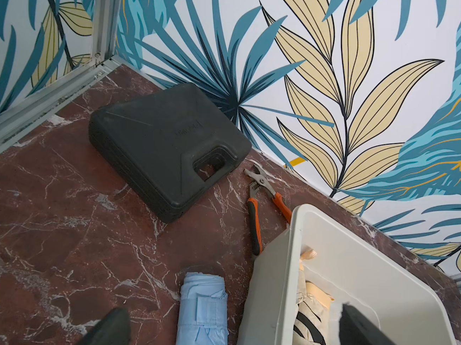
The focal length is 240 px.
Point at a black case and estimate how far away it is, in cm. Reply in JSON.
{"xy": [158, 136], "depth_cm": 37.6}
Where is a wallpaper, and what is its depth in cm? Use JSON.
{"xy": [394, 83], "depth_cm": 46.4}
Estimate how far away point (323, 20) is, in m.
0.424
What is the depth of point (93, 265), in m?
0.302
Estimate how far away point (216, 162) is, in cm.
46.8
